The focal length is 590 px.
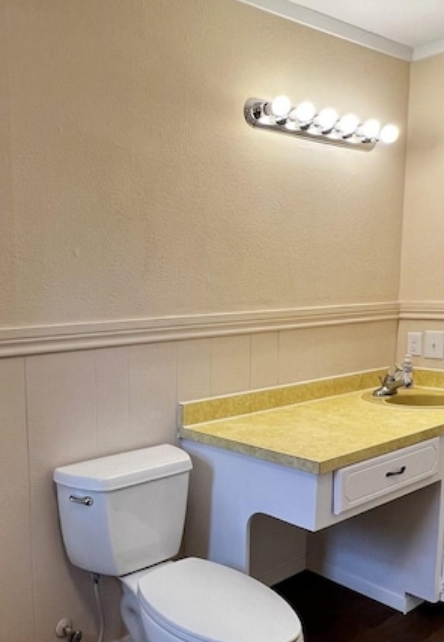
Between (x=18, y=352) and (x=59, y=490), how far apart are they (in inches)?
17.4

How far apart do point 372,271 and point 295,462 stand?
136 centimetres

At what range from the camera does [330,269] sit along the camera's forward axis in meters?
2.61

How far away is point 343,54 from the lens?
8.42ft

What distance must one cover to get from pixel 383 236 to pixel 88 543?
1.93 metres

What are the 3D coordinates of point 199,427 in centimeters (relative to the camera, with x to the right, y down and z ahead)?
(-9, 37, 204)

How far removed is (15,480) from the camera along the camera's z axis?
1651mm

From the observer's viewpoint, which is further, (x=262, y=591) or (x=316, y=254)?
(x=316, y=254)

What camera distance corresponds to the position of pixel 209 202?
2119 millimetres

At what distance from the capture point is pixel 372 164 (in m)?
2.75

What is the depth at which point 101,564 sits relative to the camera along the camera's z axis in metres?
1.70

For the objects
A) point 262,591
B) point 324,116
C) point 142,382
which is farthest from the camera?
point 324,116

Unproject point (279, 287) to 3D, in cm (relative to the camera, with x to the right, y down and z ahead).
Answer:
(21, -13, 240)

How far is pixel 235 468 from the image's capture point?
1907mm

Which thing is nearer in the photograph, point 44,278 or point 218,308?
point 44,278

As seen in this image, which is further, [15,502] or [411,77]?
[411,77]

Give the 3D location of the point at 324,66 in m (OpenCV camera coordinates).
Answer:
(0.39, -1.01, 2.49)

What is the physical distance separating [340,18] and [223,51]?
2.14 feet

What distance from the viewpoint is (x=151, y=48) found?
1.91 meters

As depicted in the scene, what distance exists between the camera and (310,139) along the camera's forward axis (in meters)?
2.46

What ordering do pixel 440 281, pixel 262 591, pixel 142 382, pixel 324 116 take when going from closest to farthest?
pixel 262 591 < pixel 142 382 < pixel 324 116 < pixel 440 281

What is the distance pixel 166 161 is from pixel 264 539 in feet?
5.09

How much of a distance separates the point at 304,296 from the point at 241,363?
439mm
